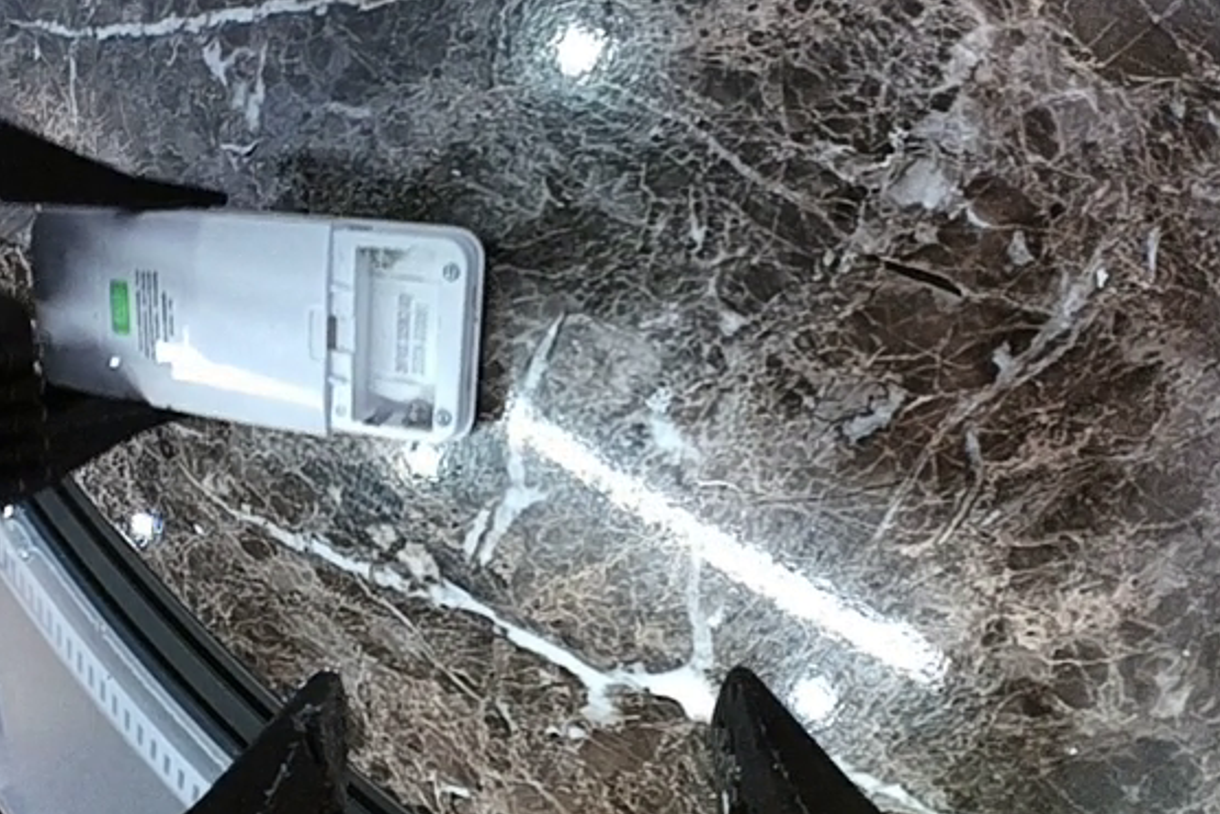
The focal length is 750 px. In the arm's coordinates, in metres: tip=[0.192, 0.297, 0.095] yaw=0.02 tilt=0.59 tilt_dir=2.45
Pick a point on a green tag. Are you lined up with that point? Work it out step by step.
Green tag: at (117, 286)
Where the gripper would land: (695, 522)
Error right in the picture ≈ -0.142 m
Error up in the picture ≈ 0.056 m
Picture right, in the arm's axes = (cos(yaw), sin(yaw)) = (cos(0.02), sin(0.02)) = (1.000, 0.020)
Picture up, in the arm's axes = (-sin(yaw), cos(yaw)) = (-0.020, 1.000)
Move = error right × picture right + error up × picture up = -0.142 × (1.000, 0.020) + 0.056 × (-0.020, 1.000) = (-0.143, 0.053) m
Target = tip + move = (0.192, 0.297) + (-0.143, 0.053) = (0.049, 0.350) m
Length of the move = √((-0.143)² + 0.053²) = 0.153 m
Lined up (within 0.02 m)? 0.153 ≥ 0.02, so no
